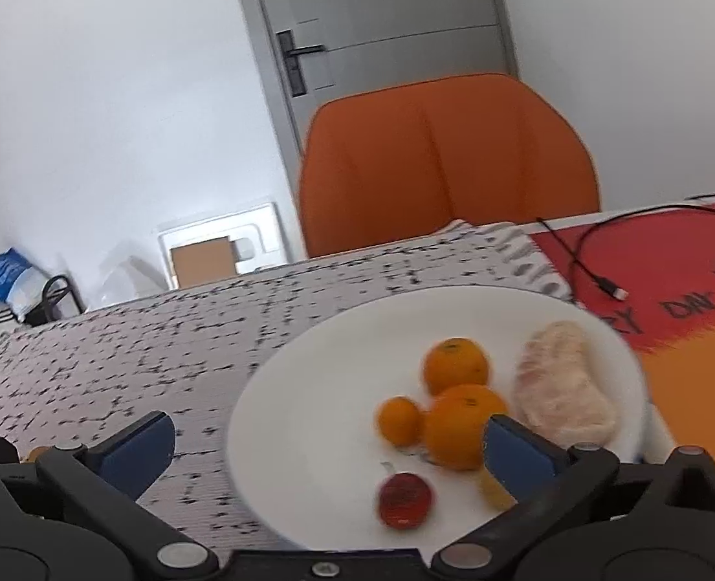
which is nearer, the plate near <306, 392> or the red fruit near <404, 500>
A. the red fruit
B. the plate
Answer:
A
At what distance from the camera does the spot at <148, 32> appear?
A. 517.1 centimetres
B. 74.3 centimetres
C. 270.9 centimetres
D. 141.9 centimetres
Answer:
D
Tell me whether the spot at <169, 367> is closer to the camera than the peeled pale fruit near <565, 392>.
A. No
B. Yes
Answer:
A
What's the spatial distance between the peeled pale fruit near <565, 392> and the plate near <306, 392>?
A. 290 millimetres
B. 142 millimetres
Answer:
B
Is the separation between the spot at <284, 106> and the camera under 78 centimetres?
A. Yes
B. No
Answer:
B
